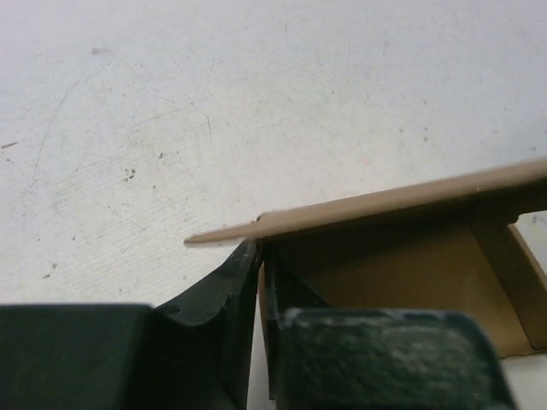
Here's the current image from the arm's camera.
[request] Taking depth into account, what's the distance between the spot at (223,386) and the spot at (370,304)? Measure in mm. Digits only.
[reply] 121
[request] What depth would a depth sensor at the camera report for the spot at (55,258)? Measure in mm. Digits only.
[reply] 203
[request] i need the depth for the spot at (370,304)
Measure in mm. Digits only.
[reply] 170
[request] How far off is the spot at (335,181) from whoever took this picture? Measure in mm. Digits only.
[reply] 222
